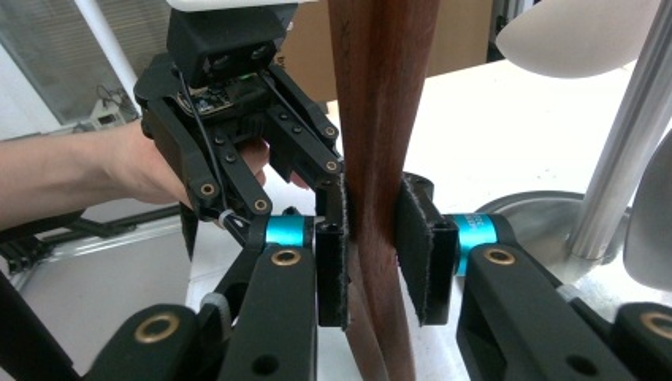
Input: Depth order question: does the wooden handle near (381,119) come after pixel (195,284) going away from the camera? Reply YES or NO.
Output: NO
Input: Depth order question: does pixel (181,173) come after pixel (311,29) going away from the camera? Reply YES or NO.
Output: NO
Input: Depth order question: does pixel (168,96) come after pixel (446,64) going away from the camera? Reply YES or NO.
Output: NO
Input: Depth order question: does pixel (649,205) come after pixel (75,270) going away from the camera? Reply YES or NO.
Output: NO
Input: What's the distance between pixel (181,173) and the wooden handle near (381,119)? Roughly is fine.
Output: 11 cm
